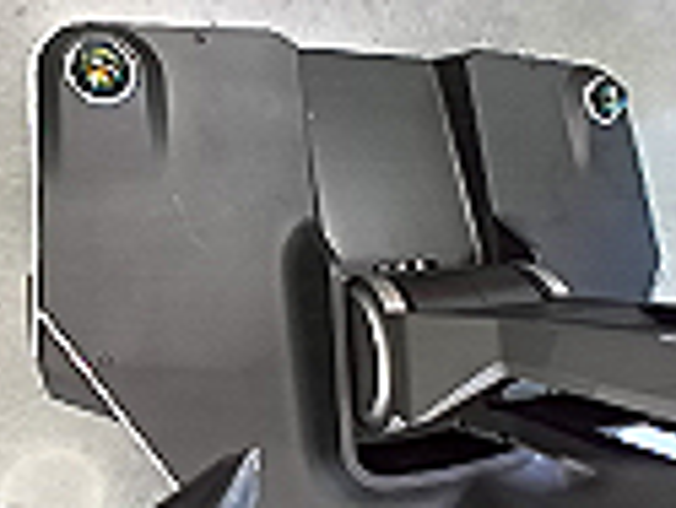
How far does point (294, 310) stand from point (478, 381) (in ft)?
0.577

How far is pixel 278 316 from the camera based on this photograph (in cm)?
41.6

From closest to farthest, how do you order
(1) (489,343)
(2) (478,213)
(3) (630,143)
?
(1) (489,343), (2) (478,213), (3) (630,143)

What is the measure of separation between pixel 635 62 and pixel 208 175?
100.9cm

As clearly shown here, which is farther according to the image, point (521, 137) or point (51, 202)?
point (521, 137)

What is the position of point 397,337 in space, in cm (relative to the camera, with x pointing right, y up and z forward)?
(4.2, -6.0, 35.2)

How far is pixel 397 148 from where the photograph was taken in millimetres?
536

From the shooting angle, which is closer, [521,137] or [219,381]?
[219,381]

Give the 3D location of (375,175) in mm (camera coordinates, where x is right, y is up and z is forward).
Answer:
(40, 83, 517)

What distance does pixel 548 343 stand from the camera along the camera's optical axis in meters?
0.250

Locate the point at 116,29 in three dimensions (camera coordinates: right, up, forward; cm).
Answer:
(-19.0, 19.2, 41.5)

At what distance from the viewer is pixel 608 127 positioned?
59.4 centimetres

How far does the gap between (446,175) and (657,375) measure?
0.356 m

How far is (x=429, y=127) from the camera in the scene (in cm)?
55.6

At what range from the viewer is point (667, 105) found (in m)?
1.063

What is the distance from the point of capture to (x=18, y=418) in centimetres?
63.4

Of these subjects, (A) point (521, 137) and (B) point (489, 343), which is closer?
(B) point (489, 343)

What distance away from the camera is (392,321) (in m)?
0.359

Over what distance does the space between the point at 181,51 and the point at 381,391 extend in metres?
0.340

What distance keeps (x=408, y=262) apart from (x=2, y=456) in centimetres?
58.3

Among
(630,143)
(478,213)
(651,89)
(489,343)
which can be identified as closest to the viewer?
(489,343)

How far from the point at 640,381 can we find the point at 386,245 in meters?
0.298

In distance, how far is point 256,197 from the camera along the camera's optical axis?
434 millimetres
